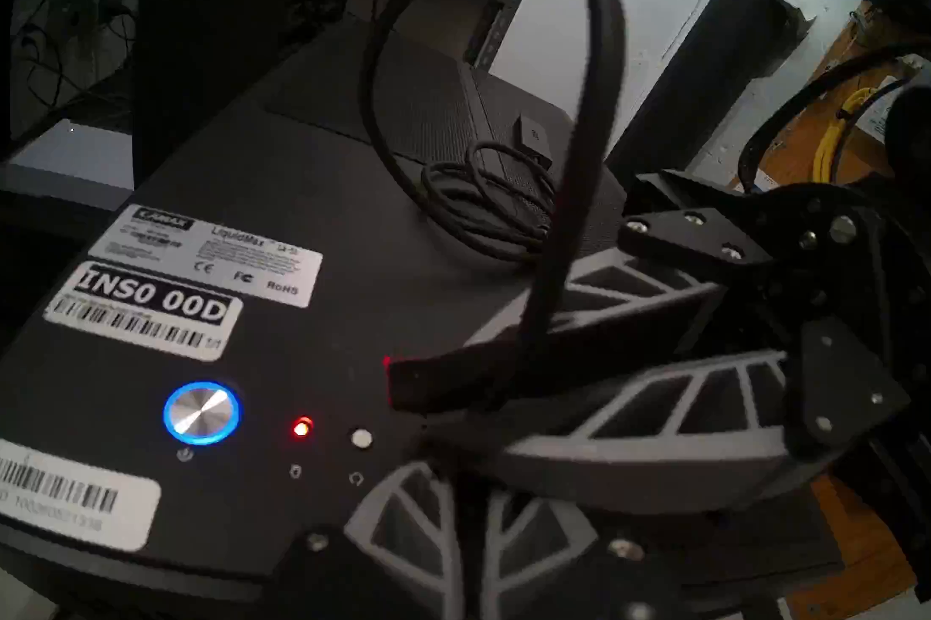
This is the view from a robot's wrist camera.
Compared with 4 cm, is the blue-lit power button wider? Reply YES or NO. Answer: NO
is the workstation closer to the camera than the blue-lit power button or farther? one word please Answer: farther
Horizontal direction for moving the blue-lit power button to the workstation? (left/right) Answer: right
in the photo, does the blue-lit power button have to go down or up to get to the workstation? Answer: up
